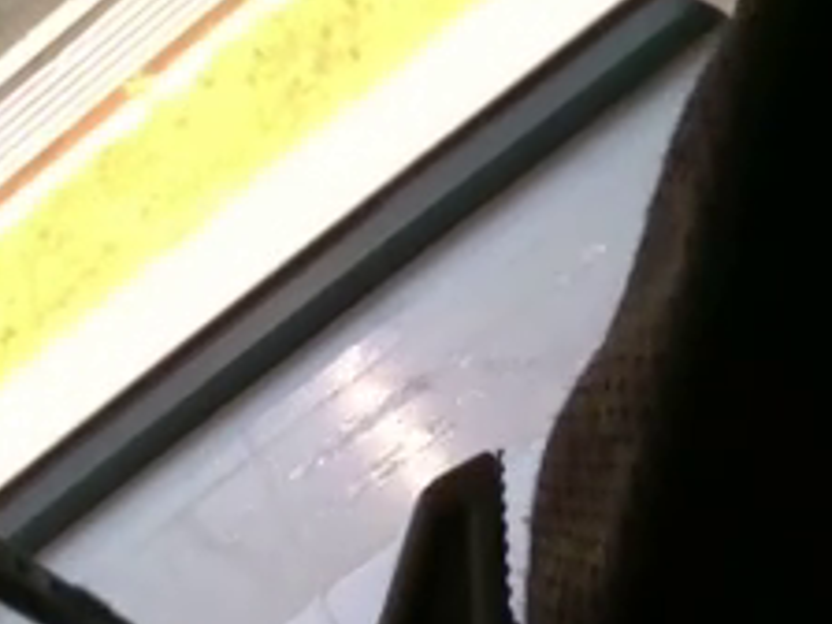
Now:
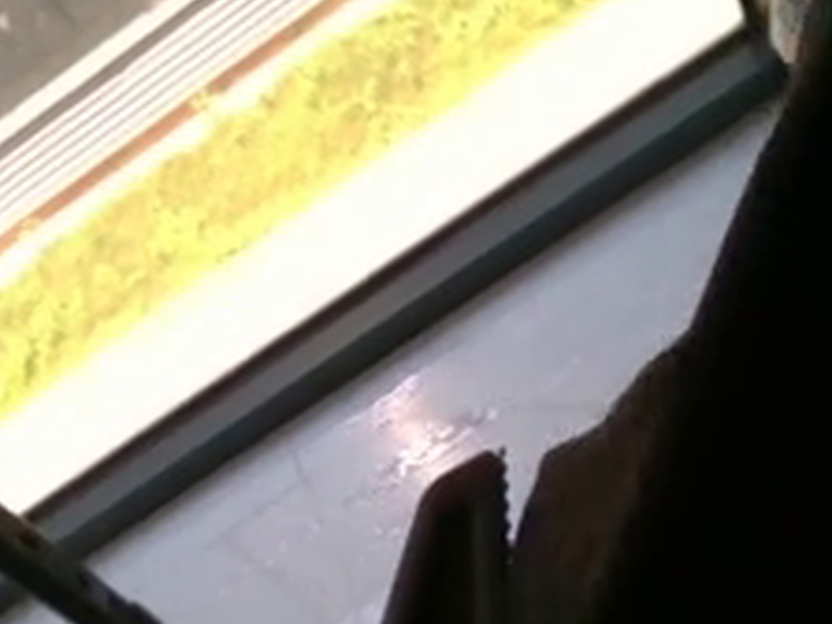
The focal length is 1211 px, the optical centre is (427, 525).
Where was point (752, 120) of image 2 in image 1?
[677, 65]
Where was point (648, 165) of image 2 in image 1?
[580, 115]
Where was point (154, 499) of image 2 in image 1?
[107, 486]
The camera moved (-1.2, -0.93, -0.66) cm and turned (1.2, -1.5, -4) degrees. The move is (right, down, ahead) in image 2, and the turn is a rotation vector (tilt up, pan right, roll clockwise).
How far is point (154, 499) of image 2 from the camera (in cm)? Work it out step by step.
Same point in image 1: (107, 486)
Lens distortion: small
Corrected for the turn = (107, 486) rotated by (-1.2, 1.5, 4) degrees = (143, 491)
Disparity in x = 143 - 154 = -11 px
Pixels from centre = 143 - 427 = -284 px
Depth = (focal length · move right - pixels from centre · move ahead) / disparity = (1211 · (-1.2) - (-284) · (-0.66)) / (-11) = (-1453.2 - 187.44) / (-11) = -1640.64 / (-11) = 149.1 cm
